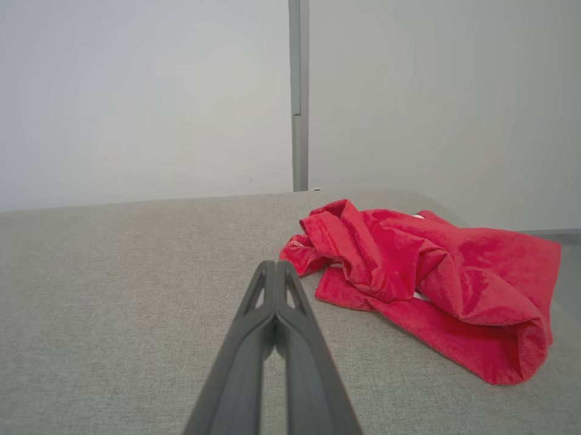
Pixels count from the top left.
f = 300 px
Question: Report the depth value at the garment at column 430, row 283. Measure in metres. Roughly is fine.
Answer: 0.25

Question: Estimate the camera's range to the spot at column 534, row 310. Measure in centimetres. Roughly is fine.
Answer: 21

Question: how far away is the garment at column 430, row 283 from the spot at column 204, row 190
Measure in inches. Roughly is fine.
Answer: 22

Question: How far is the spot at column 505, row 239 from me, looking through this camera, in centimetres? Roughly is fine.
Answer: 28

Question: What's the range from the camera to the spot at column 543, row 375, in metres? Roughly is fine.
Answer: 0.21

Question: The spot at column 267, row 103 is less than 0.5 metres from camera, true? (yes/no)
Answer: no

